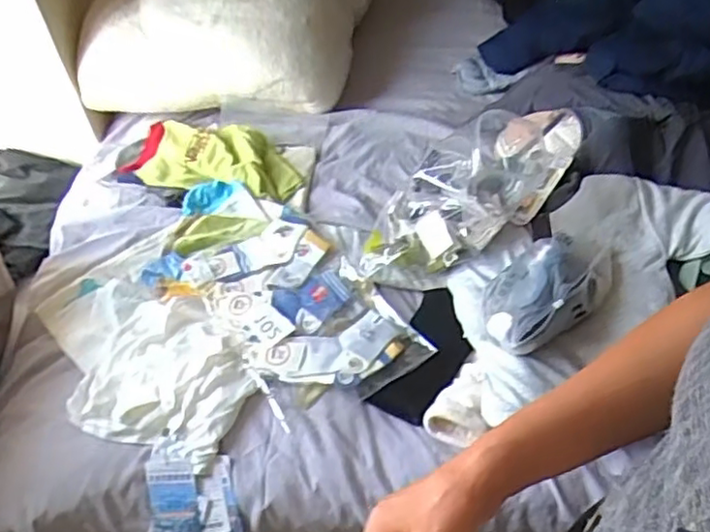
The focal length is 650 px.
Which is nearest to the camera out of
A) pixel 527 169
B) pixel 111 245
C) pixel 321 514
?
pixel 321 514

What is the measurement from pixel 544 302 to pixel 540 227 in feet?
0.539

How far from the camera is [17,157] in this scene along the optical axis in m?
1.457

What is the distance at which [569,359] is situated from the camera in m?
0.891

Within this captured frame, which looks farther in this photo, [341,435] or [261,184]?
[261,184]

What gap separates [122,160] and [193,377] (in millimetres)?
564

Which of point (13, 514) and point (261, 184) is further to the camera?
point (261, 184)

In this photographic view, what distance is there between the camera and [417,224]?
101.9 centimetres

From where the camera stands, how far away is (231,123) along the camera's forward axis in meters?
1.381

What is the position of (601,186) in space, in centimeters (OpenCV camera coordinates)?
(37.5, -12.1, 98.0)

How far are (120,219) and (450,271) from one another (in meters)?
0.605

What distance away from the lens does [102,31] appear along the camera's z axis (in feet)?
4.233

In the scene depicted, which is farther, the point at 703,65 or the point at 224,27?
the point at 224,27

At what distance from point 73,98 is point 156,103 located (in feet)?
0.553

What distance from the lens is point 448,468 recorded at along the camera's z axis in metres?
0.435

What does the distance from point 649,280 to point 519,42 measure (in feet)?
1.994

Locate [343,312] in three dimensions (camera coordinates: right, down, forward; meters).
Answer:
(-0.018, 0.073, 1.012)

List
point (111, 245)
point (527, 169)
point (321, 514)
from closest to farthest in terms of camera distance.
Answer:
point (321, 514) → point (527, 169) → point (111, 245)

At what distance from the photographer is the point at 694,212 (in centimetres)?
95.1

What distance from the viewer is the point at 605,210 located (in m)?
0.967

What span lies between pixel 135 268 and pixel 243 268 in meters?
0.193

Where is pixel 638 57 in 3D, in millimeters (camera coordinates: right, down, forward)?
(464, -341, 1054)

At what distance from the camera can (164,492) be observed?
90.2 centimetres
